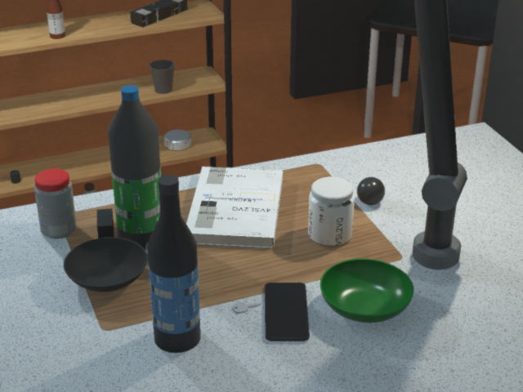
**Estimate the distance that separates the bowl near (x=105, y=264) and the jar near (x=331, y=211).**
Approx. 0.42 m.

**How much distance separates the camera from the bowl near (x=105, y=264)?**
Approx. 1.70 m.

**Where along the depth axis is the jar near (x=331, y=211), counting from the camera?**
Approx. 1.71 m.

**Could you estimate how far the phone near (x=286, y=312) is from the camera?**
Approx. 1.58 m.

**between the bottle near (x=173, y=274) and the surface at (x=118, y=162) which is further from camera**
The surface at (x=118, y=162).

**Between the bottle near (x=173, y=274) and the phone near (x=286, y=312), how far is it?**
Approx. 0.25 m.

